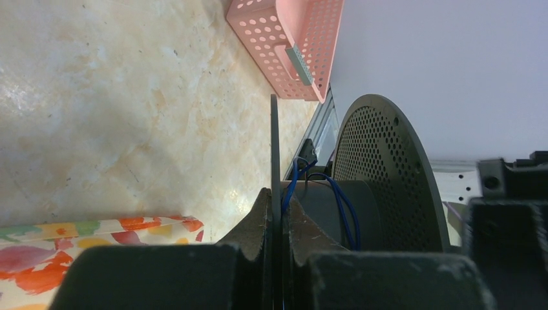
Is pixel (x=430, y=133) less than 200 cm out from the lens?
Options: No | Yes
Yes
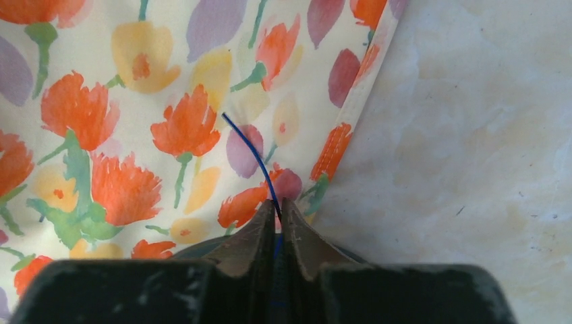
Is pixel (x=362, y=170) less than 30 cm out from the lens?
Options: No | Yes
Yes
